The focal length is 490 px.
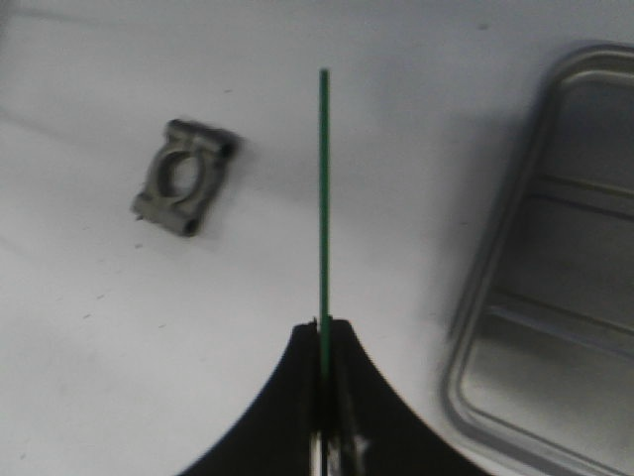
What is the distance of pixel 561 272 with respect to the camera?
0.177 meters

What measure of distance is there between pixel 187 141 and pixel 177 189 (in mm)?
27

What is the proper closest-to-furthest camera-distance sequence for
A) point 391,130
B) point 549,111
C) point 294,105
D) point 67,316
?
point 549,111, point 391,130, point 294,105, point 67,316

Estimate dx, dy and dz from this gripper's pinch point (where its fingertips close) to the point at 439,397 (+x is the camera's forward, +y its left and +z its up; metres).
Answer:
(0.075, -0.046, -0.035)

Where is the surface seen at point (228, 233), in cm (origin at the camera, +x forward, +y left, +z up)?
(24.4, 4.3, -0.3)

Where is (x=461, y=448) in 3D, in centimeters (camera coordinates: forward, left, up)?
(18.7, -5.6, -8.4)

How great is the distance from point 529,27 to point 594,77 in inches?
1.33

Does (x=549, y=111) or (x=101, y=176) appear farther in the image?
(x=101, y=176)

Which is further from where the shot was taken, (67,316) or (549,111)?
(67,316)

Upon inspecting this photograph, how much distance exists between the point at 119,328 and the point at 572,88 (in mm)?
242

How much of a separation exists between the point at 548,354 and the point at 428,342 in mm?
43

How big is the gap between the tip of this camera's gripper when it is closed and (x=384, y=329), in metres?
0.093

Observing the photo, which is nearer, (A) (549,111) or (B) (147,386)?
(A) (549,111)

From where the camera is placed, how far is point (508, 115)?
19.4 cm

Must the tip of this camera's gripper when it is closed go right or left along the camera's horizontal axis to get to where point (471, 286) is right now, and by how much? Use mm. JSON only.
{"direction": "right", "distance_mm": 57}

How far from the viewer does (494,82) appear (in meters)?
0.198

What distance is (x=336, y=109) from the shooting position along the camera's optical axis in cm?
22.7

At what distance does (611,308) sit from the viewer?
0.169 meters

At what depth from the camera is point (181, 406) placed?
24.3 cm

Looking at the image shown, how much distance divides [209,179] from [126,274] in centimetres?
7.6

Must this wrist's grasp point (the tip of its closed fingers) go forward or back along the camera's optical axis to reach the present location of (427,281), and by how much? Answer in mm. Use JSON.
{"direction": "forward", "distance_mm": 83}

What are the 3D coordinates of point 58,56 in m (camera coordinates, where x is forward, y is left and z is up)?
(0.316, 0.164, 0.109)

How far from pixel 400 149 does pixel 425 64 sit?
3.8 centimetres

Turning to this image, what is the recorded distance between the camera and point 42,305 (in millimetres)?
294

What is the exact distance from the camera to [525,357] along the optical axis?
0.179 metres

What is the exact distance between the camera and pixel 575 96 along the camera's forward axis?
0.182 metres

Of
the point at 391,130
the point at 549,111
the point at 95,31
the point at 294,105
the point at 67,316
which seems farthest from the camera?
the point at 95,31
